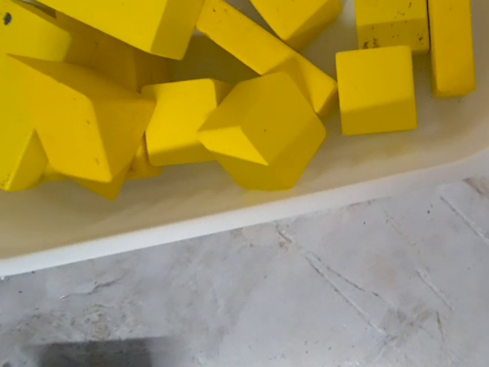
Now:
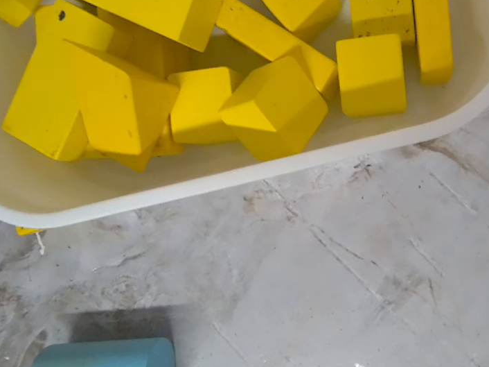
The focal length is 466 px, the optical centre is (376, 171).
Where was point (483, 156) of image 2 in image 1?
out of view
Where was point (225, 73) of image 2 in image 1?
[208, 84]
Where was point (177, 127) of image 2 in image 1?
[153, 148]
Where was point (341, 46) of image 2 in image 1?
[343, 58]
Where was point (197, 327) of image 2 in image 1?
[179, 362]
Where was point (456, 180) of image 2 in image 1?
[469, 205]
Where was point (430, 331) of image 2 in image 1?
out of view
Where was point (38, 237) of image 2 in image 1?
out of view
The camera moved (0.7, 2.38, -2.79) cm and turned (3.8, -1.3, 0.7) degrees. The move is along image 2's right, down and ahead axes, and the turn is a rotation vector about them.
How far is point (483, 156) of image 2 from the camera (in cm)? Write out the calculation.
In image 1: out of view, so can't triangulate
Depth by eye ≈ 23.9 cm
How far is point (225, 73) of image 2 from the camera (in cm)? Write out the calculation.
In image 1: (208, 84)
Lens distortion: small, but non-square pixels can throw off triangulation
Depth by eye ≈ 21.4 cm
